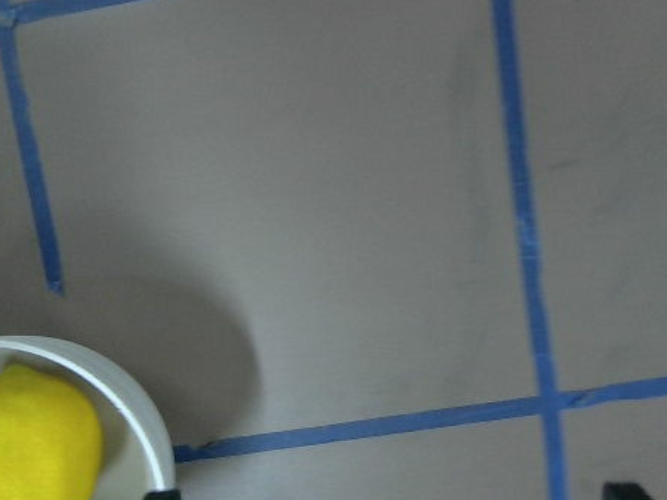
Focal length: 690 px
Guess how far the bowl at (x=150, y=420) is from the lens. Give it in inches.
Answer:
12.3
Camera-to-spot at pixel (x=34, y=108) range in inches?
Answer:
13.8
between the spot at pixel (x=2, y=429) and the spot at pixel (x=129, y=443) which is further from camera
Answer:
spot at pixel (x=129, y=443)
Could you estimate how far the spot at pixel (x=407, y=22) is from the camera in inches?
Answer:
13.0
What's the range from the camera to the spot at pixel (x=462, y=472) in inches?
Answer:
14.3
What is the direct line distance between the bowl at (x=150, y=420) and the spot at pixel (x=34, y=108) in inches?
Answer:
6.6
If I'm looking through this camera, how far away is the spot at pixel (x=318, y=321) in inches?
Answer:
14.0
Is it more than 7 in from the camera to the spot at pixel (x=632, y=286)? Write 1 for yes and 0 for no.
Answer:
1
